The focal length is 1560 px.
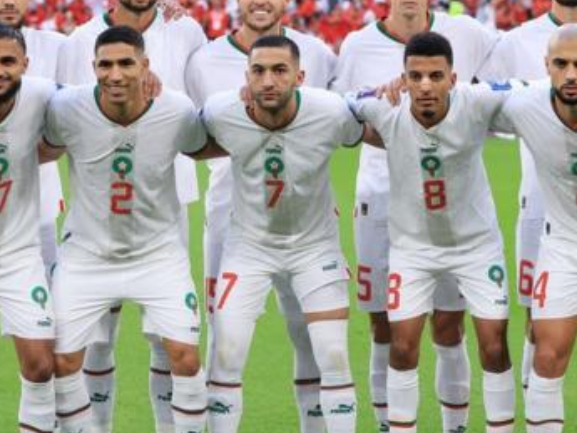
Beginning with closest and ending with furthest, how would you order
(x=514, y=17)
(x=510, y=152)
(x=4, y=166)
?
(x=4, y=166), (x=510, y=152), (x=514, y=17)

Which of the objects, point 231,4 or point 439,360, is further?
point 231,4

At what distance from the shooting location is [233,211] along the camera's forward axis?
26.1 feet

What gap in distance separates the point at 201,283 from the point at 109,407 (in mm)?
6806

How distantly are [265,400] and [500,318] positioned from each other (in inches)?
114

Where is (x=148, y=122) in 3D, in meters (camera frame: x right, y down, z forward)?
(-0.68, -0.45, 7.57)

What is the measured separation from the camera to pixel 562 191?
24.7 feet

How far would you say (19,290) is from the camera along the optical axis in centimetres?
752

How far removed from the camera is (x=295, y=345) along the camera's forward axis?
8290mm

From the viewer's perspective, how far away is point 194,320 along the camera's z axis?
764 cm

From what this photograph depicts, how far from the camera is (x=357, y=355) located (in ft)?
38.2

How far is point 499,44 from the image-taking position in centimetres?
831

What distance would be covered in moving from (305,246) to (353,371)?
11.0 feet

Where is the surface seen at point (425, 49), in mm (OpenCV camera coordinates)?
(649, -792, 7394)

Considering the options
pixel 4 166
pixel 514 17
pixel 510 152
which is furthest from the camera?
pixel 514 17

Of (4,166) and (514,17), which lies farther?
(514,17)

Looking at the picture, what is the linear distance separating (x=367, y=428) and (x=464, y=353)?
1454 millimetres

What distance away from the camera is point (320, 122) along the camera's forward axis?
25.1ft

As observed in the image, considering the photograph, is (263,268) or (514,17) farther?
(514,17)

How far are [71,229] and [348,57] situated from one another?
1.76m

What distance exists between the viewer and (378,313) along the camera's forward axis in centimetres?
824

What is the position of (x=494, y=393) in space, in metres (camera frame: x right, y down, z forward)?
(1.02, 0.88, 7.73)

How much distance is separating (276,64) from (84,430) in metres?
2.01
